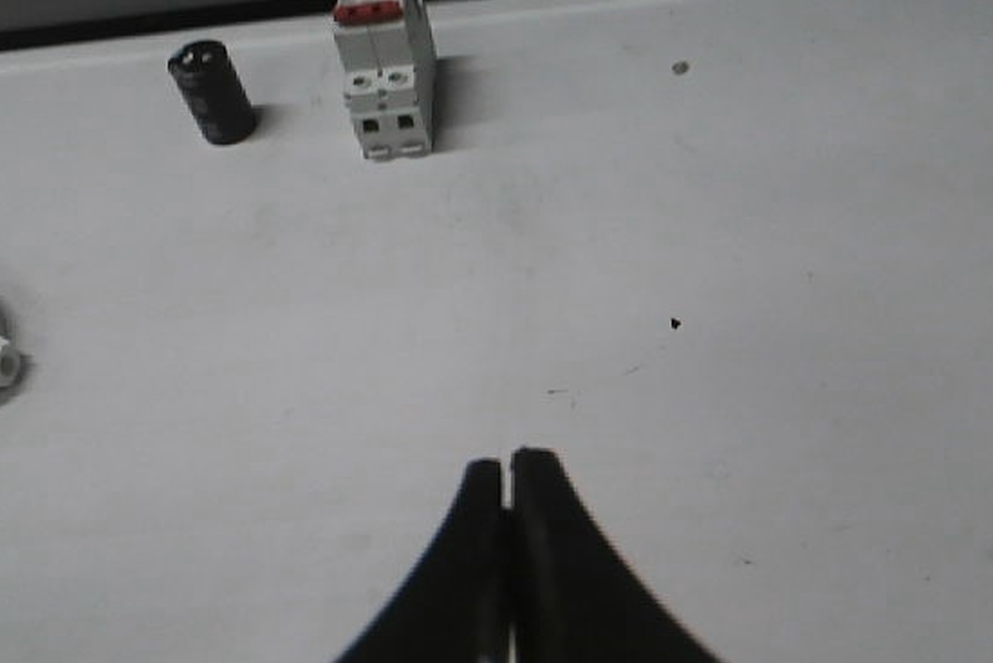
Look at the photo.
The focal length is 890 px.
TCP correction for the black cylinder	Left: 15.3 centimeters, up: 1.3 centimeters
